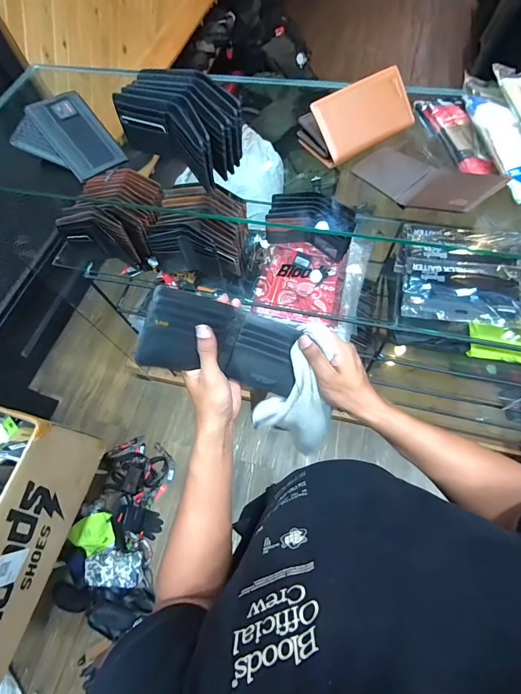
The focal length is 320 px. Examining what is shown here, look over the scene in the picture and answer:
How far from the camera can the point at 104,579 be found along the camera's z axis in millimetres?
1221

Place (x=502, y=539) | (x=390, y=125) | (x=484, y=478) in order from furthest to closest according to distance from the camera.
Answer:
(x=390, y=125) → (x=484, y=478) → (x=502, y=539)

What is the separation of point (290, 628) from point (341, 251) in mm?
724

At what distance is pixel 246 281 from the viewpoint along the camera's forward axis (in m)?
0.944

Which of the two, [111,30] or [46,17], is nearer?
[46,17]

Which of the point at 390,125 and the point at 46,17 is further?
the point at 46,17

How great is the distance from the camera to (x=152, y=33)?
1.881 m

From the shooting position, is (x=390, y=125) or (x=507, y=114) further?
(x=390, y=125)

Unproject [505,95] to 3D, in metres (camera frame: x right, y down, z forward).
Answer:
(0.386, -0.397, 0.507)

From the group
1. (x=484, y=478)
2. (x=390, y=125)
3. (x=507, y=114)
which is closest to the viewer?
(x=484, y=478)

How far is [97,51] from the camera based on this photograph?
1.526 m

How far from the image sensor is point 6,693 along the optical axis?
112.6cm

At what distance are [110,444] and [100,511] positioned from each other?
0.926 ft

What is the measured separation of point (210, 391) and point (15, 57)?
1674 mm

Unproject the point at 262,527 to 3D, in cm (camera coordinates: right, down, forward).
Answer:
(0.2, 22.0, 39.2)

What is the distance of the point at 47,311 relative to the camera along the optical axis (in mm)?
1593

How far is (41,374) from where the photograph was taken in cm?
165.7

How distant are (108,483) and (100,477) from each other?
44mm

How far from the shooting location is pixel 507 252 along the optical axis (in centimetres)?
77.3

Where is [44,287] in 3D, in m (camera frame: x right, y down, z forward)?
(-1.039, -0.285, 1.543)

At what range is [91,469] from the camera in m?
1.019

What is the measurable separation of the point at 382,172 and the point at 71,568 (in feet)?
5.517

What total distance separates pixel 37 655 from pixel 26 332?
51.78 inches
